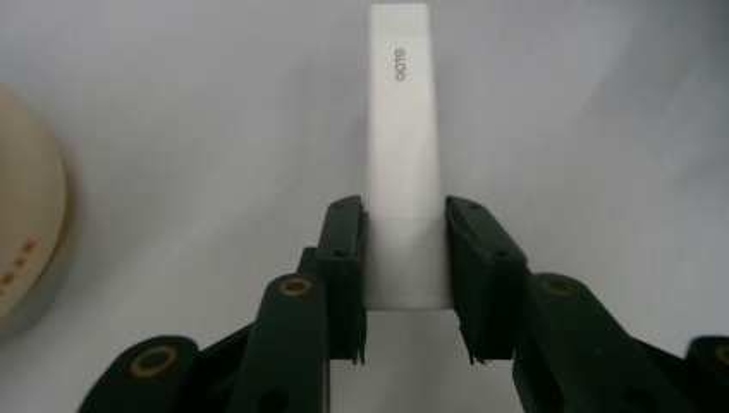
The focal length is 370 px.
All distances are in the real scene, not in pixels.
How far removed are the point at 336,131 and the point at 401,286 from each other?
0.083 m

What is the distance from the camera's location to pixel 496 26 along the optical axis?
0.539 ft

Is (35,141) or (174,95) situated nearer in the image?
(35,141)

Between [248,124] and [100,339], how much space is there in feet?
0.299

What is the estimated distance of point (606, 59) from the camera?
163mm

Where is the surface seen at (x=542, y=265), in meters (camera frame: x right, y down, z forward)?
(0.066, 0.022, 0.138)

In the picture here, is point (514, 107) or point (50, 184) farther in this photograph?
point (514, 107)

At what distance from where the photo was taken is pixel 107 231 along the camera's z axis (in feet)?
0.439

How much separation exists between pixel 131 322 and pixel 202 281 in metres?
0.026

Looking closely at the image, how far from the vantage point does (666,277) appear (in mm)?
139

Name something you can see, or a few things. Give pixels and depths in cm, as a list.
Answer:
- white glue stick [401,136]: 8.6 cm

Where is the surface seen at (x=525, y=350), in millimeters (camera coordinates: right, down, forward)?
(29, 26, 68)

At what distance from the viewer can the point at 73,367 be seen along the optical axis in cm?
12.2

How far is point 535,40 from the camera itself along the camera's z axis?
163 millimetres

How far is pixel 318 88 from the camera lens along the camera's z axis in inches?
6.00

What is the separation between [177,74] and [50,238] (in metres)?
0.076

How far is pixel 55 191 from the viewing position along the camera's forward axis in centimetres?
11.9
